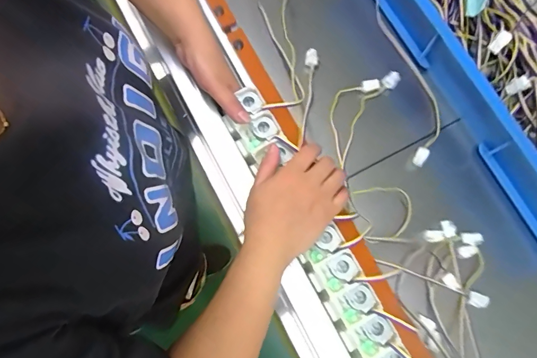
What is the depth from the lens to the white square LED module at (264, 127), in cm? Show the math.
Opposite edges: (256, 114), (271, 138)
Actual span parallel to the image plane ≈ 3.2 cm
Span in the image = √((271 - 256)² + (138 - 114)²) = 28 px
Focal length ≈ 380 px
Depth = focal length · actual span / span in the image = 380 · 3.2 / 28 = 43.4 cm
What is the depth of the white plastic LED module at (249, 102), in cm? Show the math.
Opposite edges: (242, 88), (258, 112)
Actual span parallel to the image plane ≈ 3.3 cm
Span in the image = √((258 - 242)² + (112 - 88)²) = 29 px
Depth = focal length · actual span / span in the image = 380 · 3.3 / 29 = 43.2 cm
